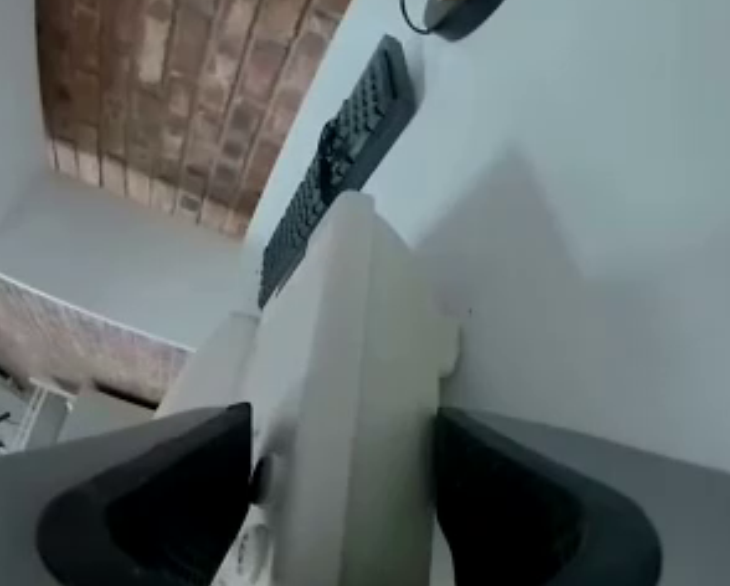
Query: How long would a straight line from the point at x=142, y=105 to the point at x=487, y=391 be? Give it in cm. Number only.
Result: 68.8
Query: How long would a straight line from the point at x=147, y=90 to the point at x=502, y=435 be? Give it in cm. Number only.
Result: 69.6
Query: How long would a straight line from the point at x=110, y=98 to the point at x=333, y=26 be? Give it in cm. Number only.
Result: 42.5
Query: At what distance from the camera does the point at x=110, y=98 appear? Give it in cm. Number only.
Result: 52.5
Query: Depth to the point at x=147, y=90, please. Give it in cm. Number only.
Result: 51.8
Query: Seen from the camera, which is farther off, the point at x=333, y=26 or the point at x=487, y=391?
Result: point at x=333, y=26
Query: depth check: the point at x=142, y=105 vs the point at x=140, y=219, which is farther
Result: point at x=140, y=219
